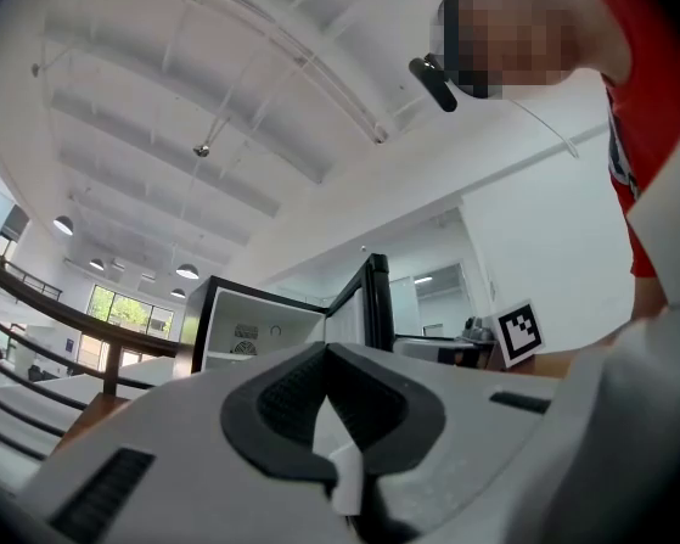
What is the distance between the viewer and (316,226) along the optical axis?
8.363ft

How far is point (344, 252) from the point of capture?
2.272m

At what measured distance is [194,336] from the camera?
34.0cm

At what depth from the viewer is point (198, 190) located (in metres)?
3.002

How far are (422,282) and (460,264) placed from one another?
9.742ft

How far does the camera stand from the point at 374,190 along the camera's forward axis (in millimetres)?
1979

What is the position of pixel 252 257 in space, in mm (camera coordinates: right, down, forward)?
(-2052, -325, 4015)

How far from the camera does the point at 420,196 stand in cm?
155.2

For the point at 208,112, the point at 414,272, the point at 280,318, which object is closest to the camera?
the point at 280,318

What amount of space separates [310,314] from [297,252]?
218.6 centimetres

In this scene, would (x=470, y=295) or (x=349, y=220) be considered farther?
(x=470, y=295)

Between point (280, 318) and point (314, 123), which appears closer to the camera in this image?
point (280, 318)

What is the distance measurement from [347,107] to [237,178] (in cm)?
244.1

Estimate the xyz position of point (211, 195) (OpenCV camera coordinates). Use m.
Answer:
(-2.744, -1.610, 3.176)

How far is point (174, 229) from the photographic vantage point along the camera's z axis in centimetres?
388.7

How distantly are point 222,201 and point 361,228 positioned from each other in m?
3.341

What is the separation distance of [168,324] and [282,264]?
635.9 cm

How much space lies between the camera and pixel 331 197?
253.0cm

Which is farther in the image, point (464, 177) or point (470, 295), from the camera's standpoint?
point (470, 295)

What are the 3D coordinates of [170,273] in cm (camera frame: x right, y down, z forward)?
(-630.1, 16.7, 532.0)

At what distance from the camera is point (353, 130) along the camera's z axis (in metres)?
2.177

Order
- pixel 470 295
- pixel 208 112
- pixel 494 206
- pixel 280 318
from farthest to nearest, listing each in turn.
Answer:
pixel 470 295 → pixel 208 112 → pixel 494 206 → pixel 280 318

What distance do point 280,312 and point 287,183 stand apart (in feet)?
10.658
